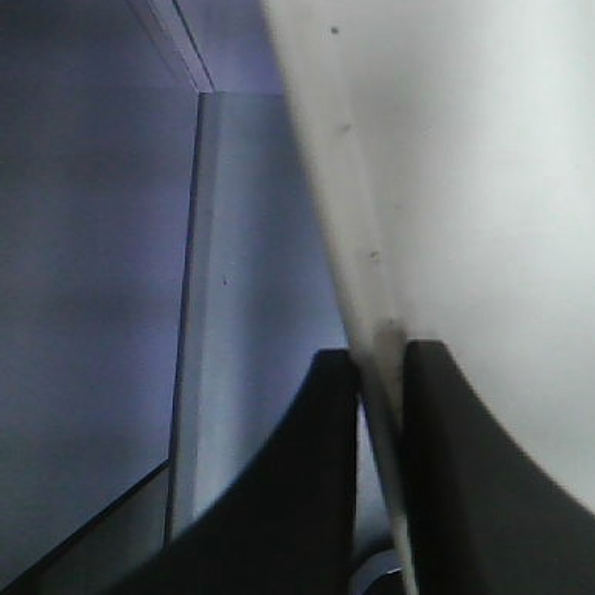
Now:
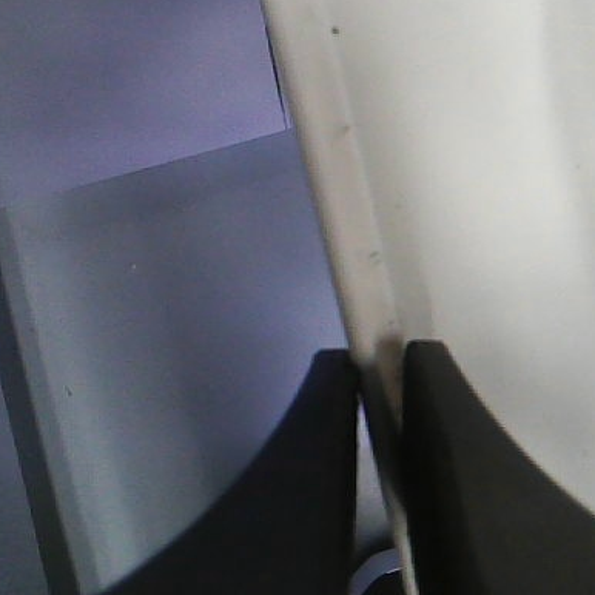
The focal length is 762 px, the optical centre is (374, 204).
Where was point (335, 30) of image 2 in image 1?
moved
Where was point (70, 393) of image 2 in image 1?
[227, 280]
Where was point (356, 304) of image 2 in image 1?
moved
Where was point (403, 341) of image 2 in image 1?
moved
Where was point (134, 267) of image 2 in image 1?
hidden
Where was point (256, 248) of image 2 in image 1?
hidden
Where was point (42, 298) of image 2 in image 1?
[229, 187]
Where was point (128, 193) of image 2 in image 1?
hidden
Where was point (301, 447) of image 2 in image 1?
on the gripper
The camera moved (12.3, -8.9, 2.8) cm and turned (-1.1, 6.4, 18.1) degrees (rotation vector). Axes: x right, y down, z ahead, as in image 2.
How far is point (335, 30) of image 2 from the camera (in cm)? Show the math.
Same point in image 1: it moved, so can't triangulate
Estimated depth ~ 12.9 cm
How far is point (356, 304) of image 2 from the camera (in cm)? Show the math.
Same point in image 1: it moved, so can't triangulate
Estimated depth ~ 12.7 cm
